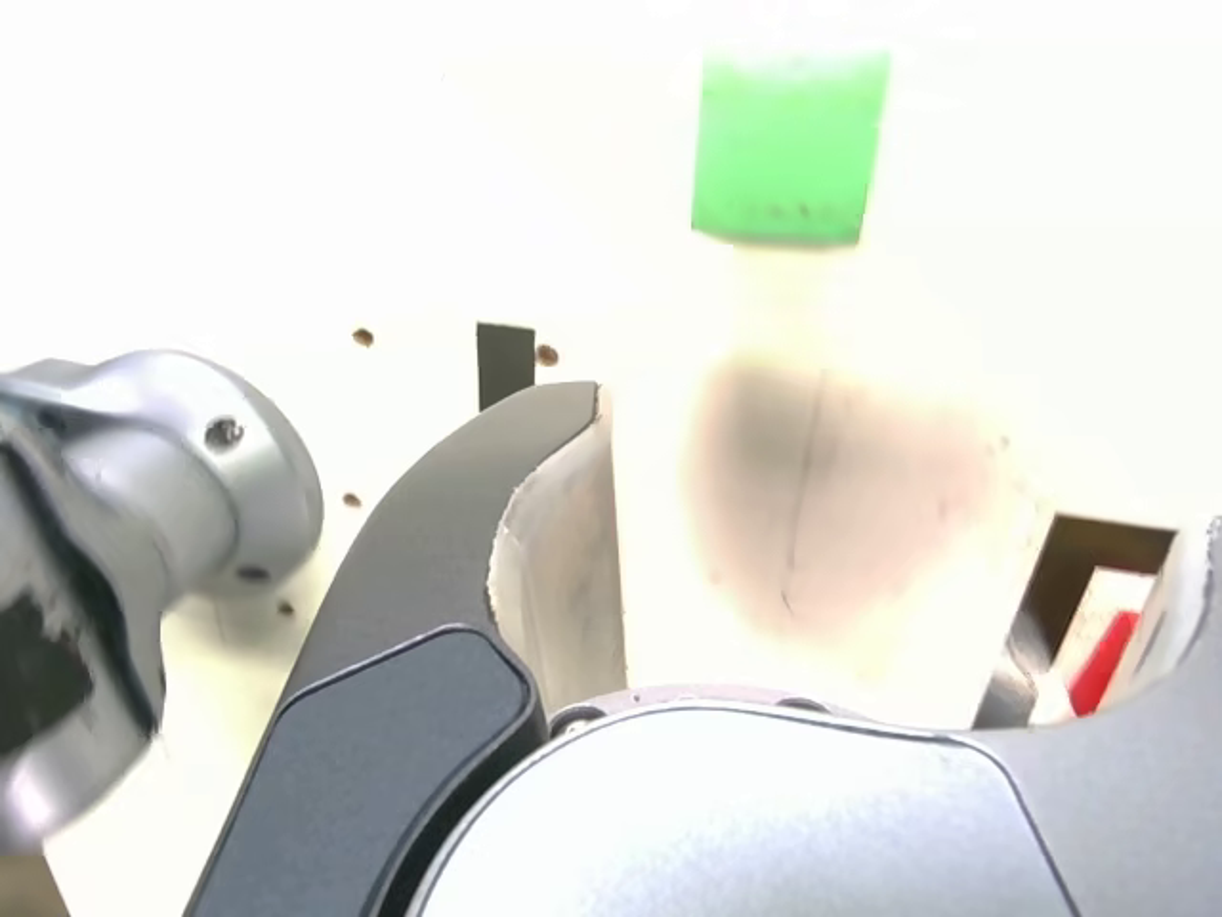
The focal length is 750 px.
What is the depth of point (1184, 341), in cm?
20.6
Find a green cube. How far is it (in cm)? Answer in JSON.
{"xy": [787, 144], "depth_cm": 16.7}
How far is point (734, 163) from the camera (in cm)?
17.1
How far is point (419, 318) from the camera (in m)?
0.246
